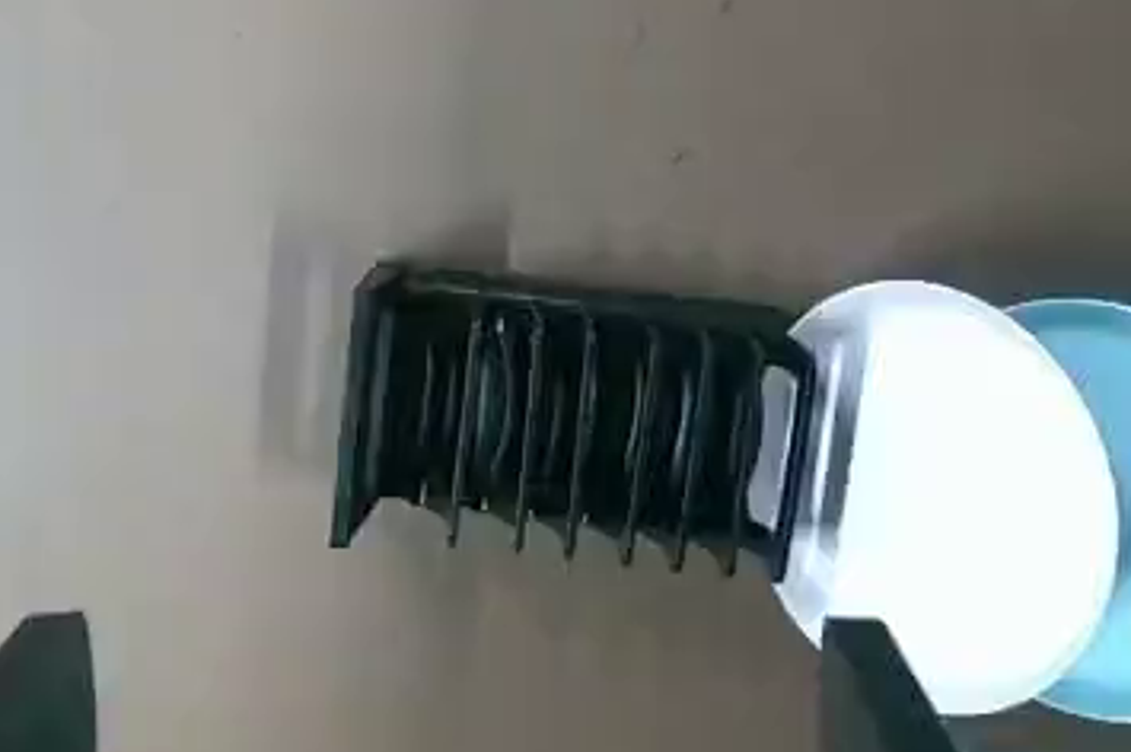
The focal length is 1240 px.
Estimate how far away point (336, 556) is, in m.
0.631
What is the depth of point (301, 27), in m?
0.605
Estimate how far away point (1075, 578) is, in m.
0.496
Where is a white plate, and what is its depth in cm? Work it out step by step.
Pixel: (957, 511)
Edge pixels: (804, 489), (1115, 508)
Apparent size = √((1115 − 804)² + (508 − 489)²) = 312 px
True size ≈ 14.3 cm
Distance = focal length × true size ÷ apparent size = 1240 × 14.3 ÷ 312 = 56.8 cm
